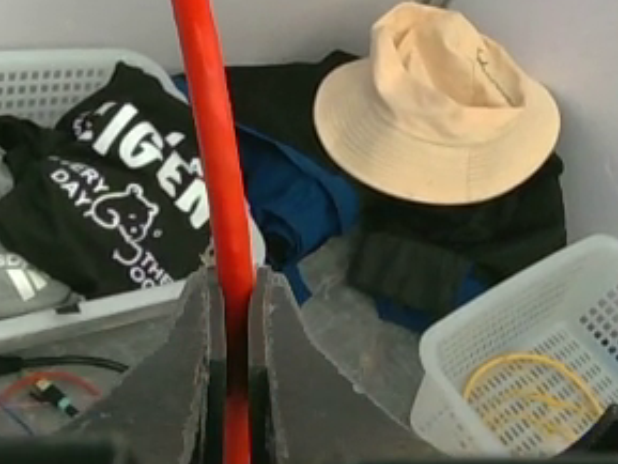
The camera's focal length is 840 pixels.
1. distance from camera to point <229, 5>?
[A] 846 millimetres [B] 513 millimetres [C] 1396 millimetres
A
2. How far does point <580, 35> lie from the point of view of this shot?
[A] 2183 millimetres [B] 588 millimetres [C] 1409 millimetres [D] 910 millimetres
D
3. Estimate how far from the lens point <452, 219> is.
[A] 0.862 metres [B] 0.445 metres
A
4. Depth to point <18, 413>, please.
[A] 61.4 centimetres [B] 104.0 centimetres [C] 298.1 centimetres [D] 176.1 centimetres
A
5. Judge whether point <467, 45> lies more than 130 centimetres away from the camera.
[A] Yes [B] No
B
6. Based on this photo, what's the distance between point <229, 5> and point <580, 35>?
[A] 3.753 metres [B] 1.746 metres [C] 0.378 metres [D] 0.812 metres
C
